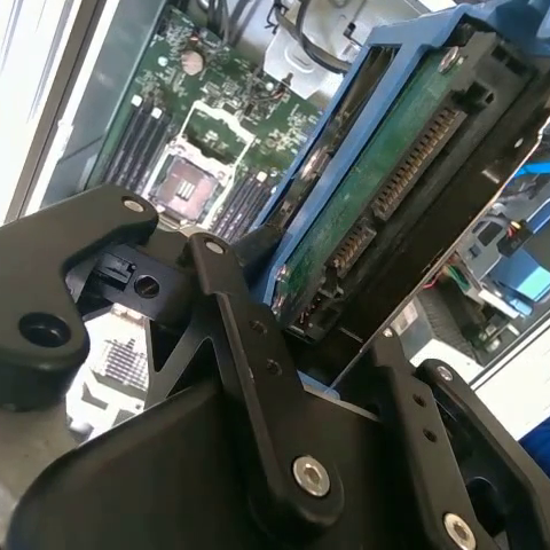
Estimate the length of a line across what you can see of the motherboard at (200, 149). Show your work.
Actual size ≈ 18.3 cm
Edge pixels: (168, 217), (244, 58)
Size in the image = sqrt((244 - 168)^2 + (217 - 58)^2) = 176 px
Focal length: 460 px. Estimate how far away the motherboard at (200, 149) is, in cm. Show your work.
Depth = focal length * actual size / size in the image = 460 * 18.3 / 176 = 47.8 cm
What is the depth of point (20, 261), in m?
0.076
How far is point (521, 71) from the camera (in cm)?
9.1
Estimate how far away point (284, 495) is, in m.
0.061
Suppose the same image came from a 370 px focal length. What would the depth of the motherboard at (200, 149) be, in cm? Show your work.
Depth = focal length * actual size / size in the image = 370 * 18.3 / 176 = 38.5 cm
